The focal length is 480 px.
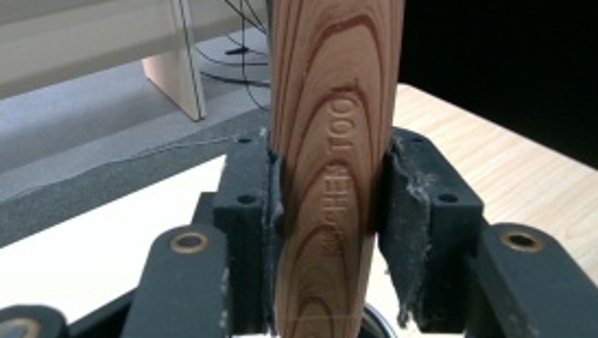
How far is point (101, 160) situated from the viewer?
1795mm

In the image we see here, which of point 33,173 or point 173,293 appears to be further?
point 33,173

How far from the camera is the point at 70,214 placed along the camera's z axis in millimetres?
1548

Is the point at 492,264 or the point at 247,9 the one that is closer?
the point at 492,264

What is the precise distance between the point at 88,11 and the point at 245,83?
0.880 m

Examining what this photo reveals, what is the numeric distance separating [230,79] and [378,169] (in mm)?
2307

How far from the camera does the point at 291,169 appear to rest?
93mm

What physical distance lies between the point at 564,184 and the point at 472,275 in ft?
1.833

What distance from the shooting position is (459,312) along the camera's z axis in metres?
0.084

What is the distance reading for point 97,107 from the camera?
2.136 meters

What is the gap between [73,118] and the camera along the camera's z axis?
2.055m

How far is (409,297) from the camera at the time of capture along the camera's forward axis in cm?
8.7

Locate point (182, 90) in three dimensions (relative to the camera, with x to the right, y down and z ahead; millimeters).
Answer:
(-504, -340, 2014)

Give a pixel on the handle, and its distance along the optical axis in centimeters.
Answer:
[332, 123], 8.9 centimeters

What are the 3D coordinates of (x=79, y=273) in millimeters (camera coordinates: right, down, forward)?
(-217, 103, 471)

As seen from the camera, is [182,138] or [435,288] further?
[182,138]

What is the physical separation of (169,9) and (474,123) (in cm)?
135.7

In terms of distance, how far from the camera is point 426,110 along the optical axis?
70.3 cm
